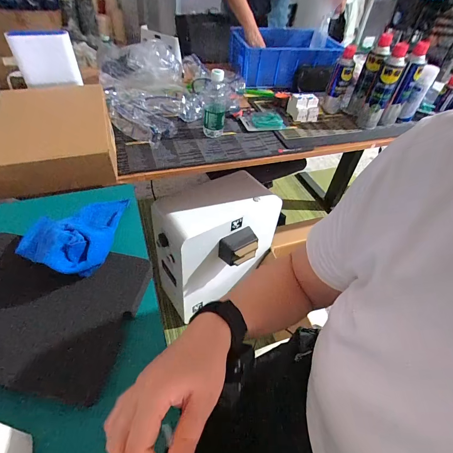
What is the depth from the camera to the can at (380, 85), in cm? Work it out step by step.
Edge pixels: (404, 42), (363, 128)
Actual size parallel to the image plane: about 29.6 cm
Apparent size = sqrt((404 - 363)^2 + (128 - 42)^2) = 95 px
Focal length: about 290 px
Distance = focal length * actual size / apparent size = 290 * 29.6 / 95 = 90.4 cm
